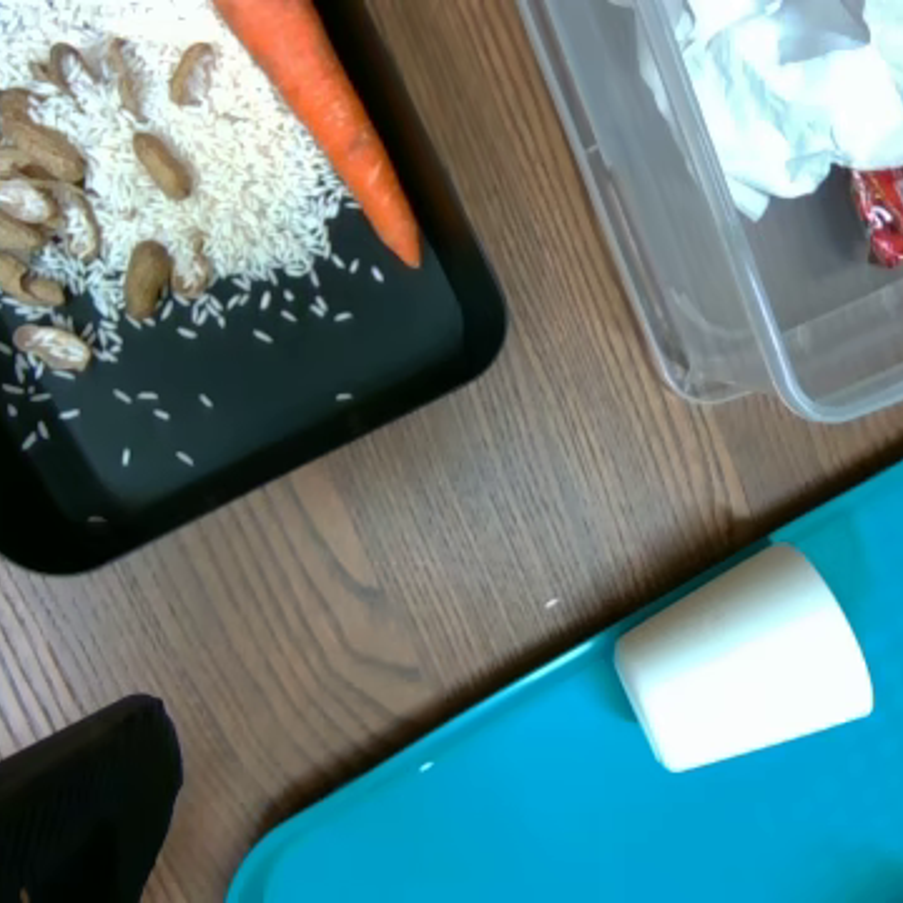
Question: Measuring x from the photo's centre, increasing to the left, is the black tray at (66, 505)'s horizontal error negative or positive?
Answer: positive

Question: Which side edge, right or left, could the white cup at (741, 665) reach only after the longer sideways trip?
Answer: left

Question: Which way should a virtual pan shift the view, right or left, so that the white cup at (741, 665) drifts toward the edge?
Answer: left

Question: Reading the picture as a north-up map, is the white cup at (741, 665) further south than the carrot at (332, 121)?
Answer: yes

